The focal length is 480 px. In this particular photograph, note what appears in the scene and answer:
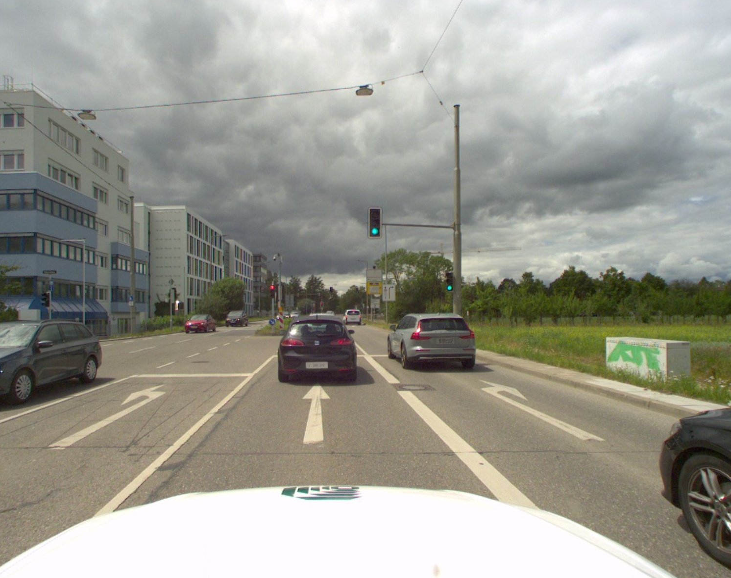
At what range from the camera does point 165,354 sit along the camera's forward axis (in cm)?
1741

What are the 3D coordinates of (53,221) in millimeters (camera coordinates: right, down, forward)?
(-27948, -5959, 39936)

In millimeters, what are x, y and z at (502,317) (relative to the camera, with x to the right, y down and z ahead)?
(18562, 3988, 67834)

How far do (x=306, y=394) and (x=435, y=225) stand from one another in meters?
15.1

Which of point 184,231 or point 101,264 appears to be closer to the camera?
point 101,264

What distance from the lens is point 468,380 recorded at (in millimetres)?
10326

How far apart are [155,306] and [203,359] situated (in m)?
66.5

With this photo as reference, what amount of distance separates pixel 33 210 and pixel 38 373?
122 ft

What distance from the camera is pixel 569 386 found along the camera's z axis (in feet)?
31.3

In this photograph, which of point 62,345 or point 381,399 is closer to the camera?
point 381,399

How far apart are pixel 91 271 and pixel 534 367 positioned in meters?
47.4

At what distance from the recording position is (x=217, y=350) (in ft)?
60.4

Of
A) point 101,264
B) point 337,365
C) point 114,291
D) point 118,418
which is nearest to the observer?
point 118,418

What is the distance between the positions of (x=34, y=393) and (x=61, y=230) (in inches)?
1585

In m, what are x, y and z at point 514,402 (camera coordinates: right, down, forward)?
(2.35, 1.82, 7.90)

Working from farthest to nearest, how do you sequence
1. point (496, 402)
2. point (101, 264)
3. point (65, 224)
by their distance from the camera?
point (101, 264) → point (65, 224) → point (496, 402)

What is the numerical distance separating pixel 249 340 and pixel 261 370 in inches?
547

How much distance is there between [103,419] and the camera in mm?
6415

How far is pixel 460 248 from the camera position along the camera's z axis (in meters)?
22.4

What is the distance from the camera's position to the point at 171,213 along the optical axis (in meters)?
75.7

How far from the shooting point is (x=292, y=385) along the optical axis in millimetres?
9629

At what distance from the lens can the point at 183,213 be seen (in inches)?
2983

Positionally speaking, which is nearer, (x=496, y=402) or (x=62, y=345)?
(x=496, y=402)
